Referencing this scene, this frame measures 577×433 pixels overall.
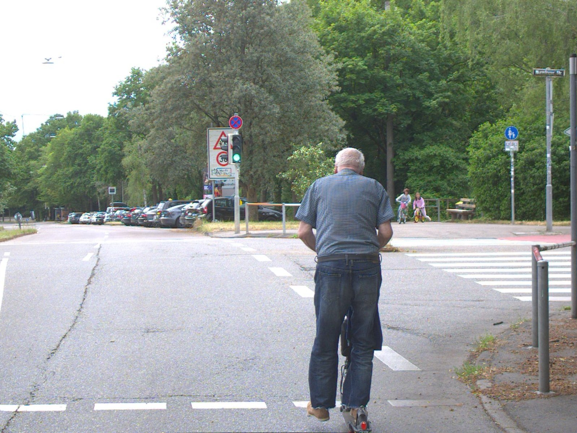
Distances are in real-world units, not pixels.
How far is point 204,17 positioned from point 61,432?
41324mm

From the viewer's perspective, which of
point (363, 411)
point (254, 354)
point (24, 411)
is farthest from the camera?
point (254, 354)

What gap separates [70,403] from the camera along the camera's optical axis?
29.2 ft

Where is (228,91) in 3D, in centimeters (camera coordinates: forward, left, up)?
(4640, 227, 466)

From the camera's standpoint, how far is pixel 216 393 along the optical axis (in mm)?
9357

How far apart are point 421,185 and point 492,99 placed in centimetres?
621

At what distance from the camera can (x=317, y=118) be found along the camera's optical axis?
46863 millimetres

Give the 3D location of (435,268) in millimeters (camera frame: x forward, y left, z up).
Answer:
(21334, -2528, -884)

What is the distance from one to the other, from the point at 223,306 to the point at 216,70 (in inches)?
1262

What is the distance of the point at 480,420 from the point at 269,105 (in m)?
37.2

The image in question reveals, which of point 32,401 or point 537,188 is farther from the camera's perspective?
point 537,188

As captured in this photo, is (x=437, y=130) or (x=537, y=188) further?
(x=437, y=130)

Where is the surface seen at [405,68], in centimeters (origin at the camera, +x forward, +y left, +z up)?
(5489, -518, 654)

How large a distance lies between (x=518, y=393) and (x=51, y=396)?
3.48m

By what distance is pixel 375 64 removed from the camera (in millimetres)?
54826

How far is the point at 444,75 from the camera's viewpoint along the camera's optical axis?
5631 centimetres

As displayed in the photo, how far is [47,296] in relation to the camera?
1659 centimetres

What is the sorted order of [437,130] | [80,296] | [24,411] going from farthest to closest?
[437,130]
[80,296]
[24,411]

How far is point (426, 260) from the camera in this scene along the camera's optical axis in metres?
22.8

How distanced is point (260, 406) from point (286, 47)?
124ft

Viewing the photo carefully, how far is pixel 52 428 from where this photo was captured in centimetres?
806

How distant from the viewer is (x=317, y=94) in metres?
46.7

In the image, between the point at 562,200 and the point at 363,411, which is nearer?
the point at 363,411
